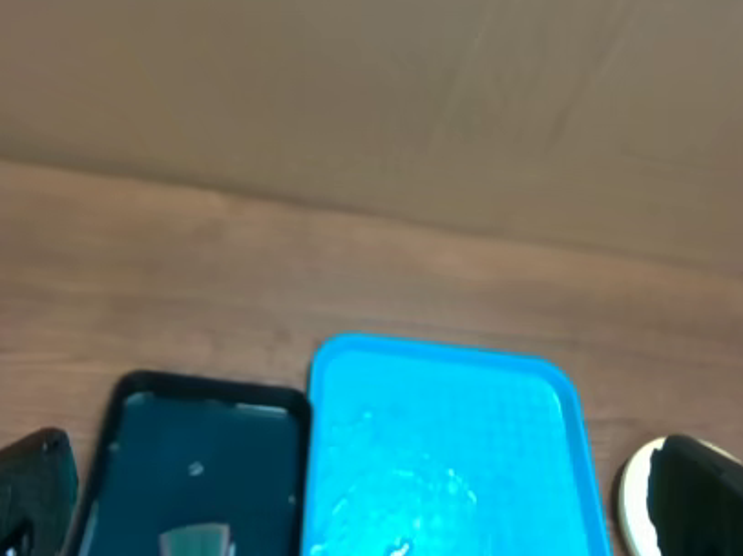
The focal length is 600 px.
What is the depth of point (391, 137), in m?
0.68
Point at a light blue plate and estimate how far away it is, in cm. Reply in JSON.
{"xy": [453, 494], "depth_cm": 58.4}
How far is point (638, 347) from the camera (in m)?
0.76
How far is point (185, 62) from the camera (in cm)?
59.9
